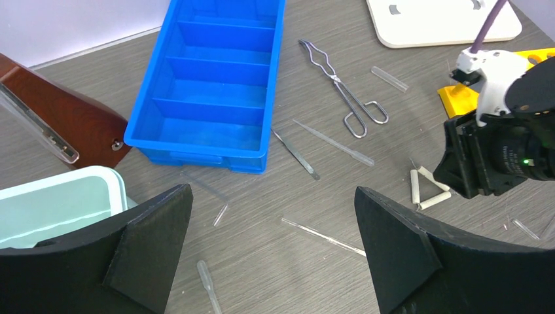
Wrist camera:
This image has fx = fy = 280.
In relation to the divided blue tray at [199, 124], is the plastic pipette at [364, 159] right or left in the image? Right
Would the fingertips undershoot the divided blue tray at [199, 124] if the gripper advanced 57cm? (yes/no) No
